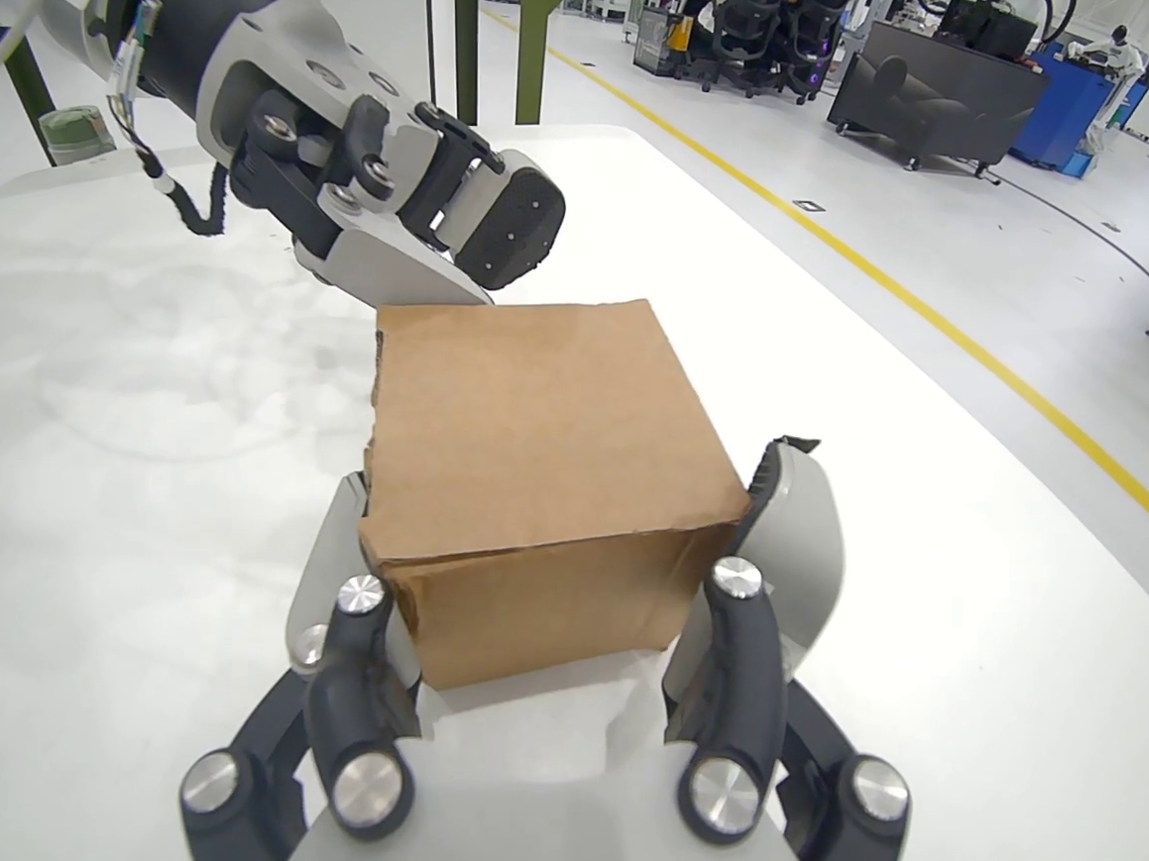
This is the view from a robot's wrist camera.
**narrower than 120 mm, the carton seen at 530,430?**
yes

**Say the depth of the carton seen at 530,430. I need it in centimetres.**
11.1

